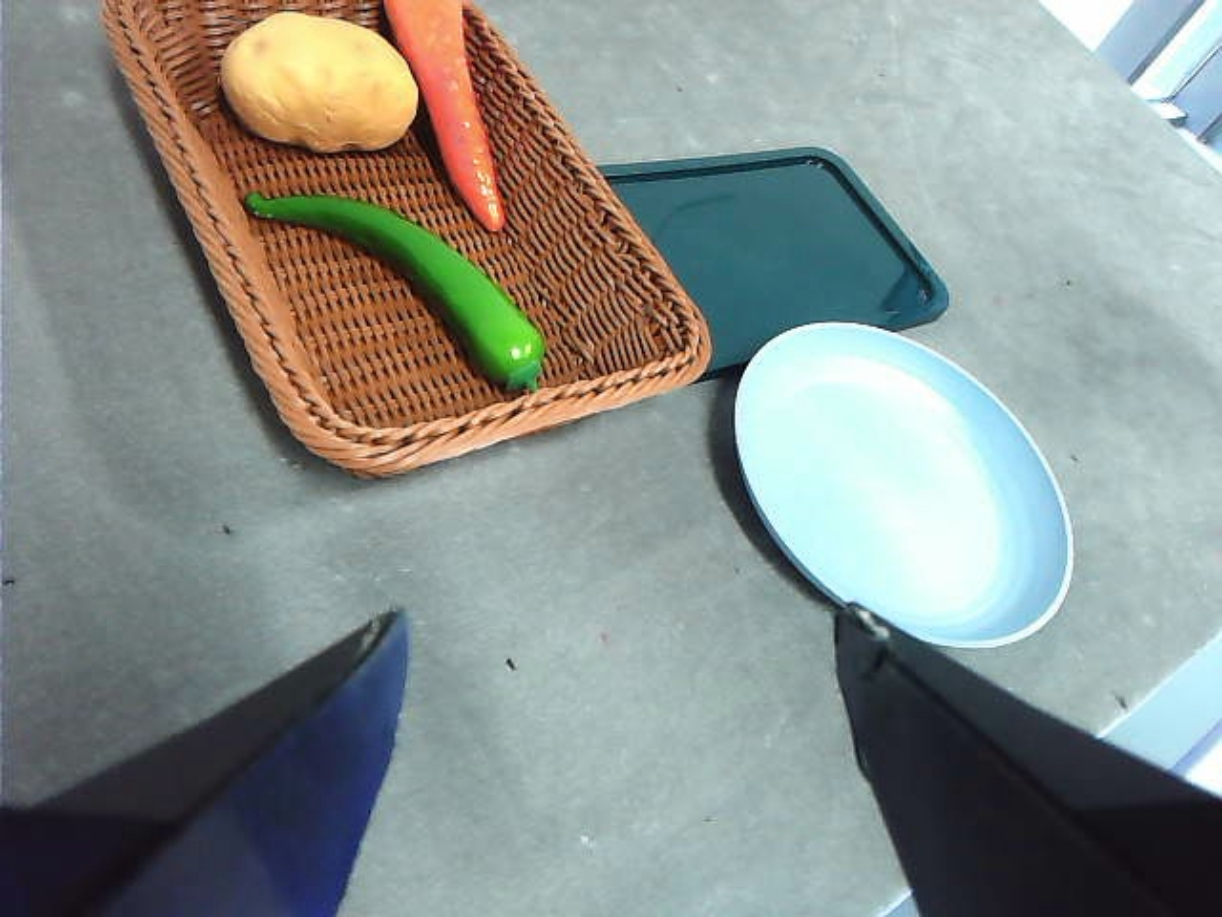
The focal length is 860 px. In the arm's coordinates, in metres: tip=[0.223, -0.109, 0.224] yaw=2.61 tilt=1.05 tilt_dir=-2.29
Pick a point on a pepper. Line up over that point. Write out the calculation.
Pepper: pixel (455, 291)
Where the gripper would land: (442, 912)
Offset right in the picture ≈ -0.030 m
Offset up in the picture ≈ 0.241 m
Picture right, in the arm's axes = (cos(yaw), sin(yaw)) = (cos(2.61), sin(2.61)) = (-0.862, 0.507)
Picture up, in the arm's axes = (-sin(yaw), cos(yaw)) = (-0.507, -0.862)
Move = offset right × picture right + offset up × picture up = -0.030 × (-0.862, 0.507) + 0.241 × (-0.507, -0.862) = (-0.096, -0.223) m
Target = tip + move = (0.223, -0.109) + (-0.096, -0.223) = (0.127, -0.332) m
Distance to move = √((-0.096)² + (-0.223)²) = 0.243 m
Already lined up (within 0.02 m)? 0.243 ≥ 0.02, so no
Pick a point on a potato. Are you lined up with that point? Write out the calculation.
Potato: pixel (319, 81)
Where the gripper would land: (442, 912)
Offset right in the picture ≈ -0.108 m
Offset up in the picture ≈ 0.334 m
Picture right, in the arm's axes = (cos(yaw), sin(yaw)) = (cos(2.61), sin(2.61)) = (-0.862, 0.507)
Picture up, in the arm's axes = (-sin(yaw), cos(yaw)) = (-0.507, -0.862)
Move = offset right × picture right + offset up × picture up = -0.108 × (-0.862, 0.507) + 0.334 × (-0.507, -0.862) = (-0.076, -0.343) m
Target = tip + move = (0.223, -0.109) + (-0.076, -0.343) = (0.147, -0.452) m
Distance to move = √((-0.076)² + (-0.343)²) = 0.351 m
Lined up (within 0.02 m)? 0.351 ≥ 0.02, so no
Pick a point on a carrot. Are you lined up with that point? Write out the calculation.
Carrot: pixel (453, 100)
Where the gripper would land: (442, 912)
Offset right in the picture ≈ -0.047 m
Offset up in the picture ≈ 0.359 m
Picture right, in the arm's axes = (cos(yaw), sin(yaw)) = (cos(2.61), sin(2.61)) = (-0.862, 0.507)
Picture up, in the arm's axes = (-sin(yaw), cos(yaw)) = (-0.507, -0.862)
Move = offset right × picture right + offset up × picture up = -0.047 × (-0.862, 0.507) + 0.359 × (-0.507, -0.862) = (-0.141, -0.333) m
Target = tip + move = (0.223, -0.109) + (-0.141, -0.333) = (0.082, -0.442) m
Distance to move = √((-0.141)² + (-0.333)²) = 0.362 m
Lined up (within 0.02 m)? 0.362 ≥ 0.02, so no
